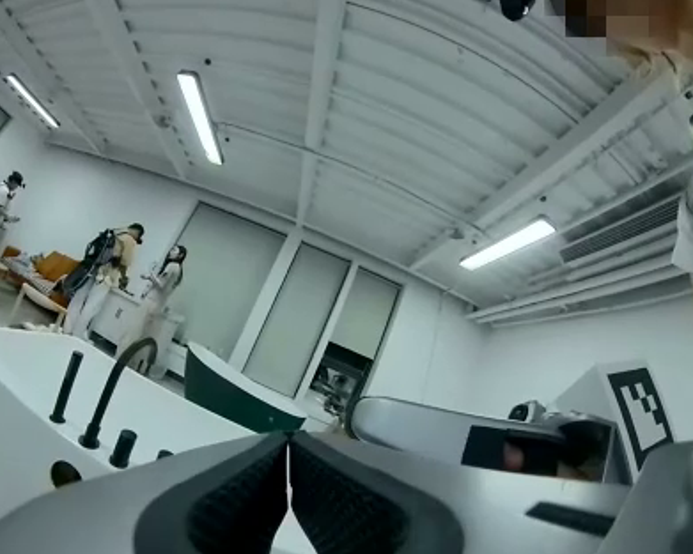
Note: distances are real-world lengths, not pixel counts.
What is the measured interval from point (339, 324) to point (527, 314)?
256.3cm

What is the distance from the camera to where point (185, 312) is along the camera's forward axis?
3296 mm

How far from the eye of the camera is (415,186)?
2.685 metres

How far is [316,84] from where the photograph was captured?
1723 mm

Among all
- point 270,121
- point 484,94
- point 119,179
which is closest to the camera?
point 484,94

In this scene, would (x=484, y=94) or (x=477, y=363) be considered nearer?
(x=484, y=94)

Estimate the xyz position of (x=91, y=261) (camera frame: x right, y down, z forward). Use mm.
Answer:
(-2833, -249, 2178)

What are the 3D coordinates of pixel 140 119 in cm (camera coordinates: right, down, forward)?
(-260.8, -222.3, 266.4)

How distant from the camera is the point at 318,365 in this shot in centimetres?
363.5

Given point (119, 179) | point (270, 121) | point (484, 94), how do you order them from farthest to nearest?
point (119, 179), point (270, 121), point (484, 94)

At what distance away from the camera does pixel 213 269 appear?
3554 millimetres

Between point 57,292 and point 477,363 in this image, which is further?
point 477,363

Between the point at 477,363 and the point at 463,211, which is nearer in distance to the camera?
the point at 463,211

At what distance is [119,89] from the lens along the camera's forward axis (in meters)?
2.167

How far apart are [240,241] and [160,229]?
130.5 cm

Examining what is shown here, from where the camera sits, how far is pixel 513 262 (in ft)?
10.179

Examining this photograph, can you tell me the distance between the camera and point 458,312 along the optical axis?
13.443ft

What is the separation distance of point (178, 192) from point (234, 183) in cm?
103.1

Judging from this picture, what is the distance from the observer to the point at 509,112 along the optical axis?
5.385ft

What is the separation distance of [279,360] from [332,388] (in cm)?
88.9

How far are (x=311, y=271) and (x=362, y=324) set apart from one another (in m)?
1.066

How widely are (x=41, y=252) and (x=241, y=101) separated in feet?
14.155

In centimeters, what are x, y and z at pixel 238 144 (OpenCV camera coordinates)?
(-120.4, -159.9, 282.5)
